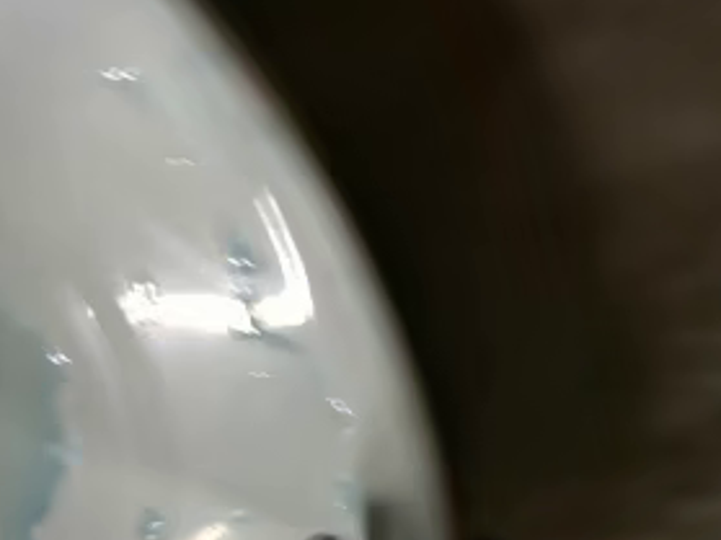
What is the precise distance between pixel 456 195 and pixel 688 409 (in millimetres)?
34

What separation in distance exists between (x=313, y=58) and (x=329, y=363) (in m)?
0.033

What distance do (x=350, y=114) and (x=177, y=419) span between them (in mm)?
45

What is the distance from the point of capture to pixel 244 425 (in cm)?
9.8

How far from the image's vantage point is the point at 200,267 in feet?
0.294

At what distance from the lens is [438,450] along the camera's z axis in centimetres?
9.4

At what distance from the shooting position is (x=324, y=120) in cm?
7.7

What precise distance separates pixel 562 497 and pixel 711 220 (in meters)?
0.039

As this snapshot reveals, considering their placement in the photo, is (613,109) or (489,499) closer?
(613,109)

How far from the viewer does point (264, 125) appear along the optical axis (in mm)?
79

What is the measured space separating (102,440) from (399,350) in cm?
4.1

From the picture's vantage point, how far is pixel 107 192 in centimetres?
8.9

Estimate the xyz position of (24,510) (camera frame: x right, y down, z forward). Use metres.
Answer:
(-0.044, 0.032, 0.112)

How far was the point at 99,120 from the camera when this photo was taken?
85 millimetres

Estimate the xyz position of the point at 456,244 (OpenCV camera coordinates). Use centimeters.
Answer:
(0.9, -0.3, 8.1)

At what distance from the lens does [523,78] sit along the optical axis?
7.2cm

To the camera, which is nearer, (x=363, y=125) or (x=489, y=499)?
(x=363, y=125)

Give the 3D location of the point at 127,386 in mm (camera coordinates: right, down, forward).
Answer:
(-27, 14, 100)

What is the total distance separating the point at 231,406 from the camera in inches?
3.83
